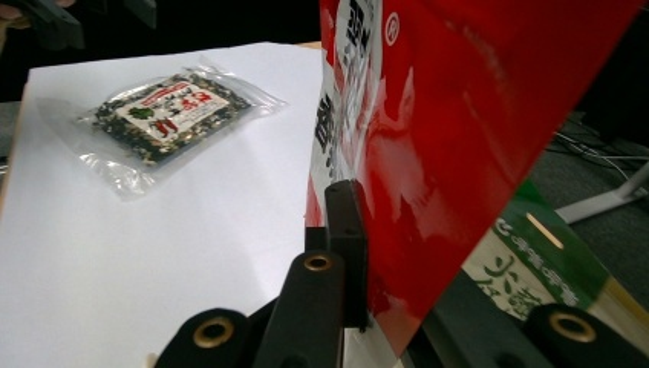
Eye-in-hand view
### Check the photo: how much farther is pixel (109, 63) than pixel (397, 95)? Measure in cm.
49.7

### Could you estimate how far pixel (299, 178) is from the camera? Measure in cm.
41.7

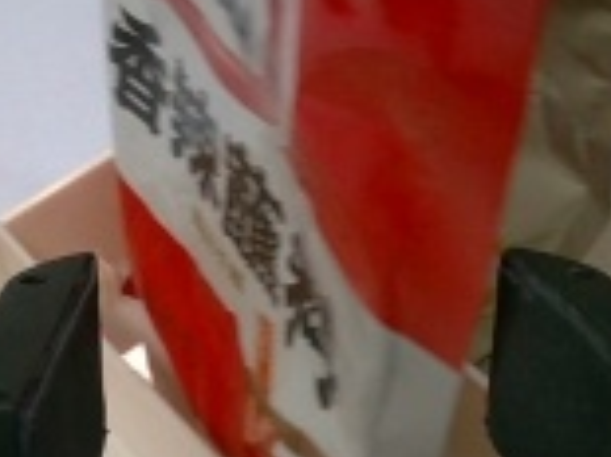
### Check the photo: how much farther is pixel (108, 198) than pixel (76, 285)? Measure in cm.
15.6

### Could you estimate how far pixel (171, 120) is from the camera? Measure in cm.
18.6

